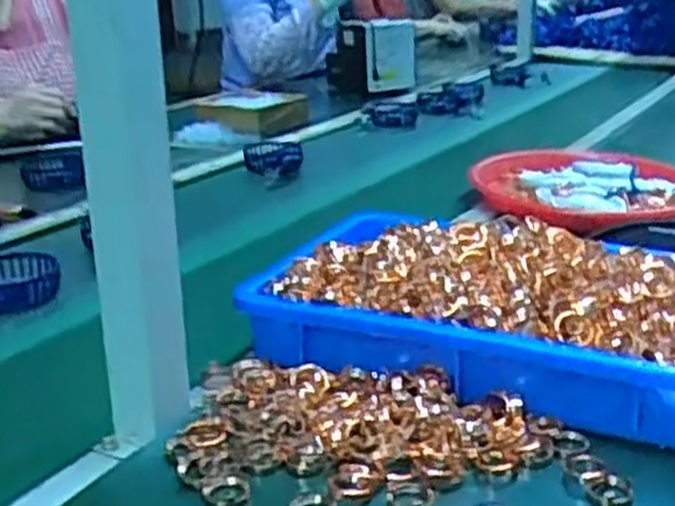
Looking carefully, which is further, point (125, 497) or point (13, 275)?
point (13, 275)

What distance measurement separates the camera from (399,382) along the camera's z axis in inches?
24.80

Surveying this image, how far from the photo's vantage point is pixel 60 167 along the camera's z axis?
3.753 ft

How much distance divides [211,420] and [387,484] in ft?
0.43

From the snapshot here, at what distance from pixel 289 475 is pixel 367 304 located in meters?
0.15

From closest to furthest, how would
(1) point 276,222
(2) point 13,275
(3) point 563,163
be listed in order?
(2) point 13,275 → (1) point 276,222 → (3) point 563,163

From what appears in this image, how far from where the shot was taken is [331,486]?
540 mm

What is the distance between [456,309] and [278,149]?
711 mm

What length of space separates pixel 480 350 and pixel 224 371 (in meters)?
0.20

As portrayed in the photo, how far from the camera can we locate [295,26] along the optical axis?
70.11 inches

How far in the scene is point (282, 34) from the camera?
177.0cm

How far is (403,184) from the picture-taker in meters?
1.29

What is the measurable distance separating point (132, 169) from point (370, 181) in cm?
71.8

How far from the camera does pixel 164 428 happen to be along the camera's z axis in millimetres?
596

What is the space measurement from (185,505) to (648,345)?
316 mm

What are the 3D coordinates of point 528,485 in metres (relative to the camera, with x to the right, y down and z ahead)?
(0.117, 0.143, 0.549)

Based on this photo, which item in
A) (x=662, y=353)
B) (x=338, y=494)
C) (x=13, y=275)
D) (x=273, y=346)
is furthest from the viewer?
(x=13, y=275)

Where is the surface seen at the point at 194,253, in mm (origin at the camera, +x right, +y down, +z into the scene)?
(-153, 1, 972)

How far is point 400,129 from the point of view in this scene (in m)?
1.56

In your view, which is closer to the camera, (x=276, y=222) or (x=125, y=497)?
(x=125, y=497)

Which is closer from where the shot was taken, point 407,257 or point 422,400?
point 422,400

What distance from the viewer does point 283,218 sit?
1.07 m

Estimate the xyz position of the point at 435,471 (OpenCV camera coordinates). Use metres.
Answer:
(0.060, 0.135, 0.554)
